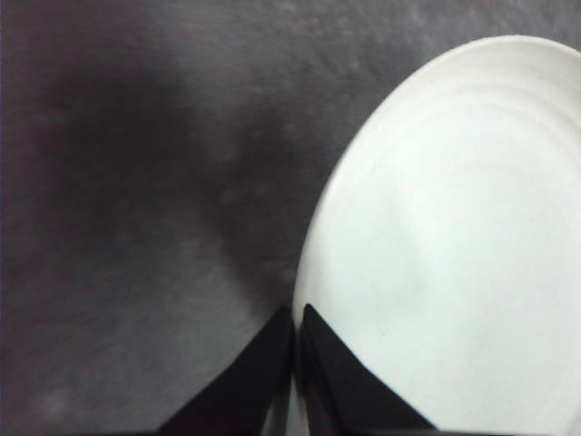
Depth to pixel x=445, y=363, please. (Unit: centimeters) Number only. 16.1
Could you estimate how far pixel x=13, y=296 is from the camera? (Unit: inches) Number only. 7.5
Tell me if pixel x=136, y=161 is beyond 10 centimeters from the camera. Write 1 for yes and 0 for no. 1
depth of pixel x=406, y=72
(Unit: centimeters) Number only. 29.8
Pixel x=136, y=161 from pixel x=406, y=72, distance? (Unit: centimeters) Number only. 19.6
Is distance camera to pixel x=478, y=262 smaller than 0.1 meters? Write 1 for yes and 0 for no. 0
